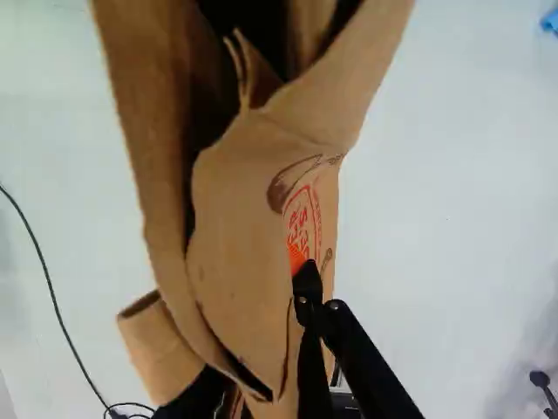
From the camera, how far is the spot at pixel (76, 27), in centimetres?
~72.3 cm
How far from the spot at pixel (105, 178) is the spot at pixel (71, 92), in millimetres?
~346 mm
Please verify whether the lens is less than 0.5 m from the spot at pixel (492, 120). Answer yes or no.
no
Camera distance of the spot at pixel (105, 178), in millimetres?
~853 mm
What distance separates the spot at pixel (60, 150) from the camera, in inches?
~32.6 in
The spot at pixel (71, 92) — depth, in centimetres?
~77.7 cm
